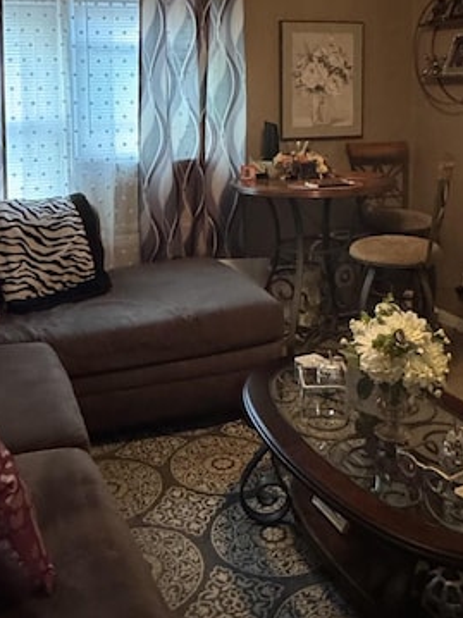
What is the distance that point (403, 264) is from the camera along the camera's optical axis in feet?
12.1

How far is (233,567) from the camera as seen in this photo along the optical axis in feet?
7.69

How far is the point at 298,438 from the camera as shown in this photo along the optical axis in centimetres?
207

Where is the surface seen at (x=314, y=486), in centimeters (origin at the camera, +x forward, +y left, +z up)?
(185, -20, -41)

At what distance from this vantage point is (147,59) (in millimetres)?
3701

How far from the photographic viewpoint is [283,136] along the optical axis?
424 cm

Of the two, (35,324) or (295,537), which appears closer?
(295,537)

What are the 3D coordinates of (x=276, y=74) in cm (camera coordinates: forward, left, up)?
(411, -27, 142)

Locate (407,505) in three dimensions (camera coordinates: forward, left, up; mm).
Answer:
(1771, -402, -433)

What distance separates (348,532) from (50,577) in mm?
924

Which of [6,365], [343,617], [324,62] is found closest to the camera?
[343,617]

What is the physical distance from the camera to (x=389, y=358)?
76.3 inches

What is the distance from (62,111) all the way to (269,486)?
2219mm

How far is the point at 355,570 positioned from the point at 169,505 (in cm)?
83

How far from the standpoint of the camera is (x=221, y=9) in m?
3.76

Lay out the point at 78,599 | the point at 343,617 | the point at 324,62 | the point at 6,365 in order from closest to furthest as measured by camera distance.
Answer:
the point at 78,599
the point at 343,617
the point at 6,365
the point at 324,62

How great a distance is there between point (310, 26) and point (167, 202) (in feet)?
4.60

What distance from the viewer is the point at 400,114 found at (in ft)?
14.6

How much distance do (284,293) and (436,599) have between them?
2.54 metres

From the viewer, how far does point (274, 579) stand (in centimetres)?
230

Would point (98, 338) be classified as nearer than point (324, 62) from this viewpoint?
Yes

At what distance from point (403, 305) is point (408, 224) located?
468 millimetres
